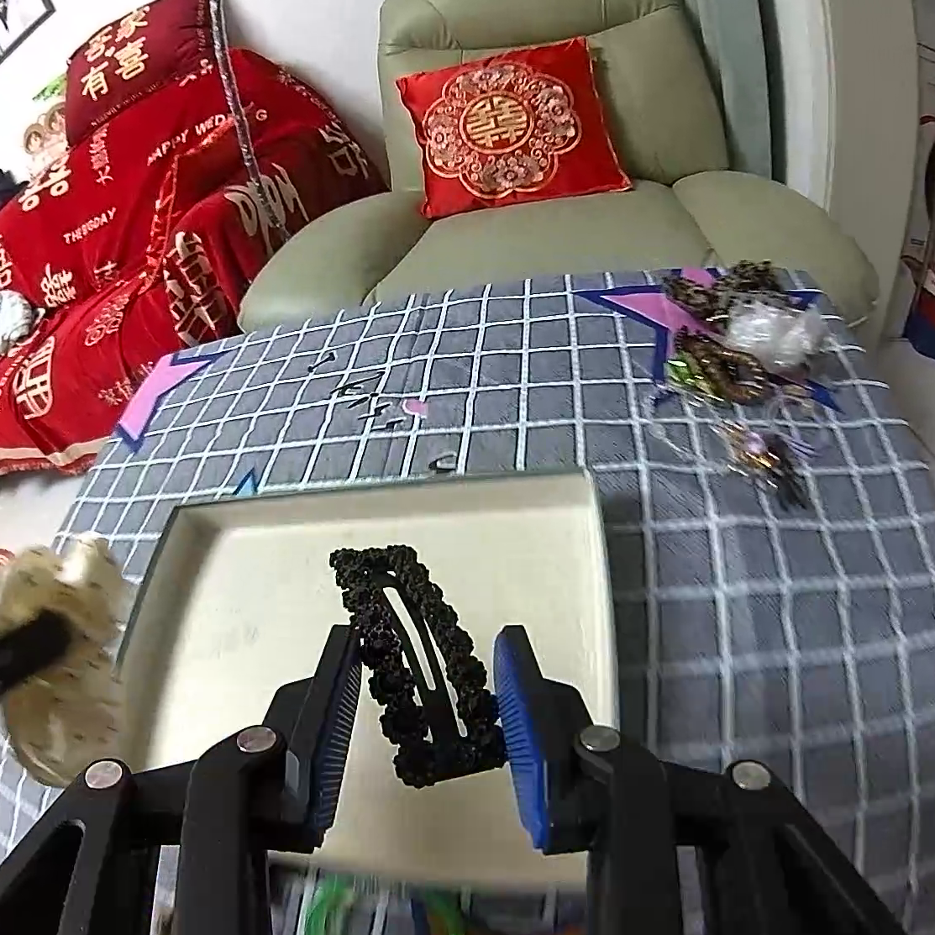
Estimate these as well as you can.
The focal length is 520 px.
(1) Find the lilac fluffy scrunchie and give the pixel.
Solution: I can't spot any lilac fluffy scrunchie.
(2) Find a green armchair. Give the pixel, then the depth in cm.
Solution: <656, 115>, 74 centimetres
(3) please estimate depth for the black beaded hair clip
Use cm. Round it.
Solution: In camera coordinates, the black beaded hair clip has a depth of 12 centimetres.
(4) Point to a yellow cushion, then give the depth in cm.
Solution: I don't see the yellow cushion anywhere in the frame.
